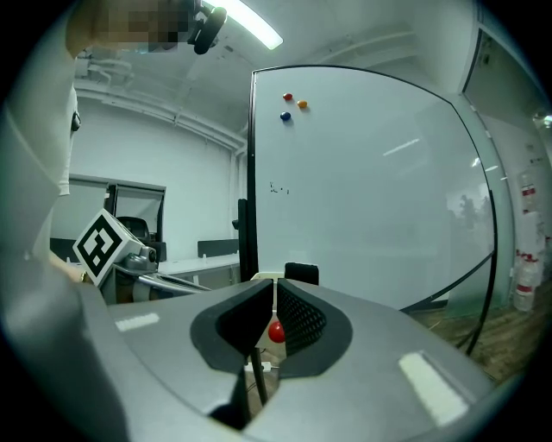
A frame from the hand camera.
Operator: I want the one farther from the camera, the surface at <358, 228> or the surface at <235, 274>.
Robot: surface at <235, 274>
Operator: does the surface at <232, 135> sit closer to the lens than the surface at <326, 175> does
Robot: No.
Operator: please estimate depth for the surface at <366, 156>
Give it in mm. Digits only.
Robot: 274
Operator: Give me the depth of the surface at <327, 229>. Give it in mm. Digits only.
Robot: 267
Operator: The surface at <299, 129> is how far from the camera? Give it in mm. Digits only.
Robot: 304
Operator: Could you work out the distance between the surface at <327, 229> and the surface at <299, 129>? Give it in mm. Digits only.
Robot: 262
Operator: Could you tell me how far apart the surface at <366, 156> and the surface at <358, 228> really are? Give it in mm. Digits only.
Robot: 184
